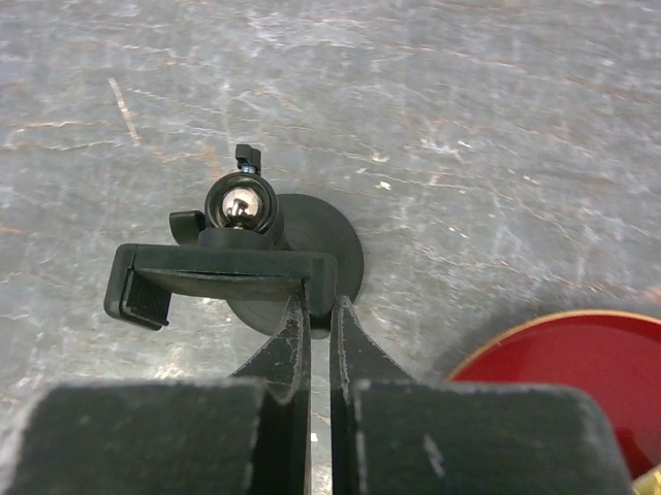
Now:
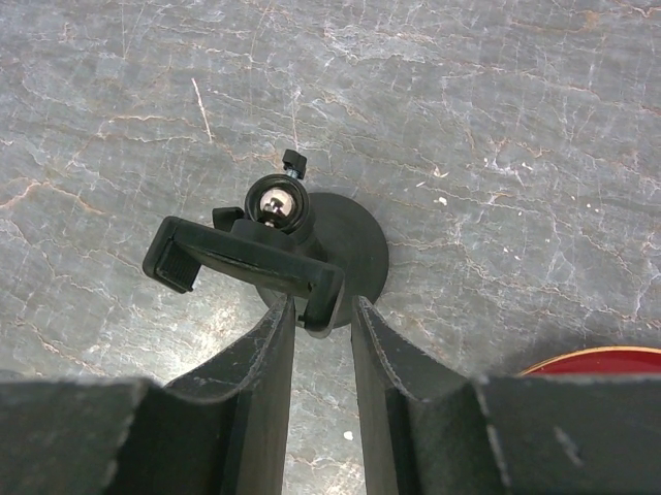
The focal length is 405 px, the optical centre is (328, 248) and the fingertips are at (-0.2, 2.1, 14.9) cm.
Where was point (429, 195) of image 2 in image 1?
[370, 181]
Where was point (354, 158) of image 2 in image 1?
[291, 149]
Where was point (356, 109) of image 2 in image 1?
[289, 99]
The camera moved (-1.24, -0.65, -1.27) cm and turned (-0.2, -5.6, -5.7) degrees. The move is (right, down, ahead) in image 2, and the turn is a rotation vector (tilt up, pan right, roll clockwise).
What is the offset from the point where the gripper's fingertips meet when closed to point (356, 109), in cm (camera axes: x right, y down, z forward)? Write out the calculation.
Match in image 1: (289, 99)
Lens distortion: small, but the point shifts too little to triangulate reliably
Estimated depth ≈ 35.7 cm
Right of the camera = (x - centre x) · depth / focal length = (356 - 328) · 35.7 / 405 = 2.5 cm
Down from the camera = (y - centre y) · depth / focal length = (109 - 248) · 35.7 / 405 = -12.3 cm
From the fingertips = (right, down, depth) - fingertips = (2.5, -12.3, 35.7) - (-0.2, 2.1, 14.9) = (2.7, -14.4, 20.8) cm
Between the fingers? no
